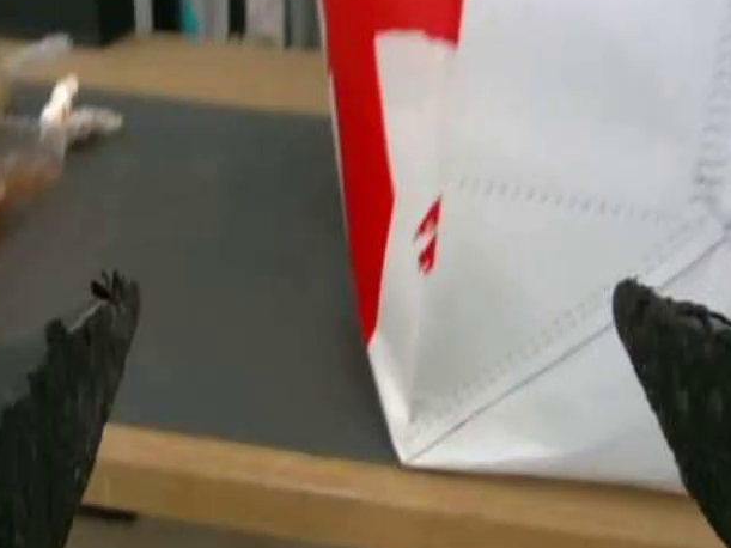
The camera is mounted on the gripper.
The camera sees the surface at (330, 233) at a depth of 16.9 in.
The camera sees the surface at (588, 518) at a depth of 10.4 in.
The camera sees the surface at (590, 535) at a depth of 10.2 in.
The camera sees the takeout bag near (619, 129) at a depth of 8.4 in.
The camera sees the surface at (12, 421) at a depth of 3.0 in.
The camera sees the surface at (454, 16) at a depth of 8.4 in.
